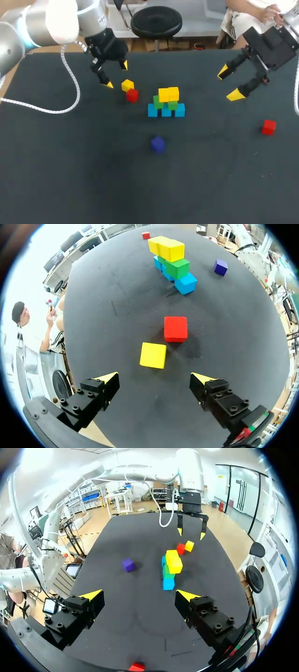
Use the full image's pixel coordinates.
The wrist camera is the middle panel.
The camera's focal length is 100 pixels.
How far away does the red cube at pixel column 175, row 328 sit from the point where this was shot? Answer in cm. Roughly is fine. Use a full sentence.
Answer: The estimated depth of the red cube at pixel column 175, row 328 from the camera is 13 centimetres.
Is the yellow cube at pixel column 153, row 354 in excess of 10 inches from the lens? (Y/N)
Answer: N
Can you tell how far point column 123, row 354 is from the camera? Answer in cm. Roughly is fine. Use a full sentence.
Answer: The depth of point column 123, row 354 is 16 centimetres.
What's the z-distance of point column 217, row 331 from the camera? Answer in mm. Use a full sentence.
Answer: Point column 217, row 331 has a depth from the camera of 149 millimetres.
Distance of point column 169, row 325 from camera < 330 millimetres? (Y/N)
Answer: Y
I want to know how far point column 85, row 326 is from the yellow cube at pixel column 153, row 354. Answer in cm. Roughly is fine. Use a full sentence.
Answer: Between point column 85, row 326 and the yellow cube at pixel column 153, row 354, the distance is 18 centimetres.
